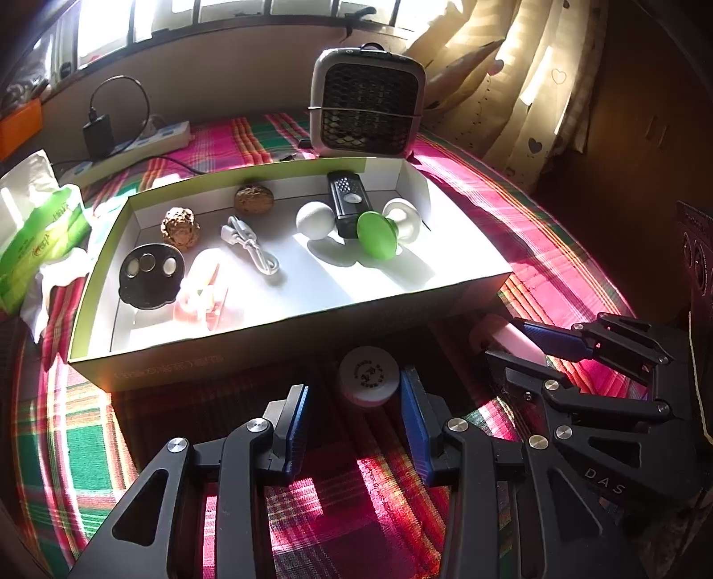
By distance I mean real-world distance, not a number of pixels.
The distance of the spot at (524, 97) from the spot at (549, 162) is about 26 cm.
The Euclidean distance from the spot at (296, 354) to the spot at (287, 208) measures 13 cm.
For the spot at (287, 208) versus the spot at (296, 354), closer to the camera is the spot at (296, 354).
